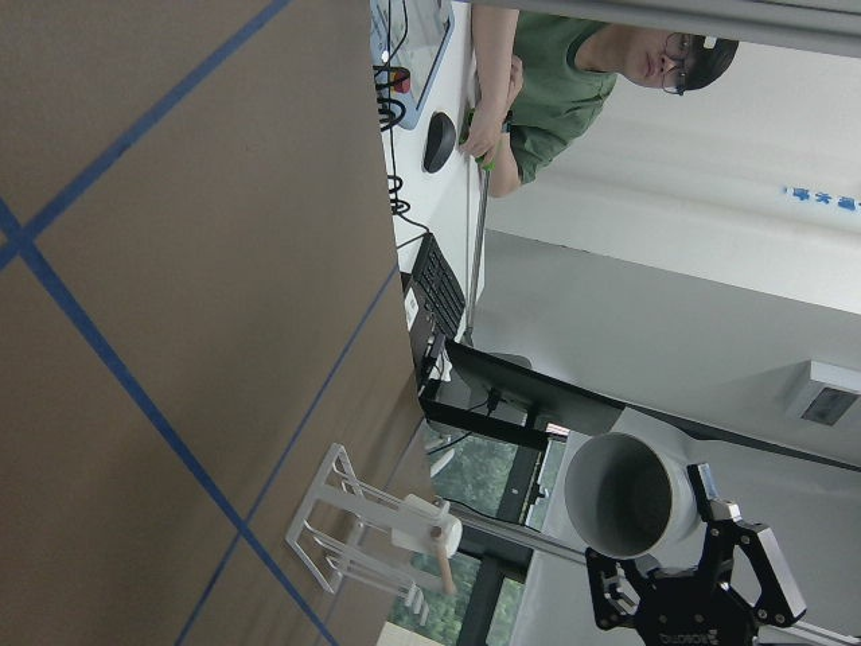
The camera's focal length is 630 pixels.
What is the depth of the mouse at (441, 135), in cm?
109.4
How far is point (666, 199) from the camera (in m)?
2.502
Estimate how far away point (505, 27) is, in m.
1.155
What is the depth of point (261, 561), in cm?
69.4
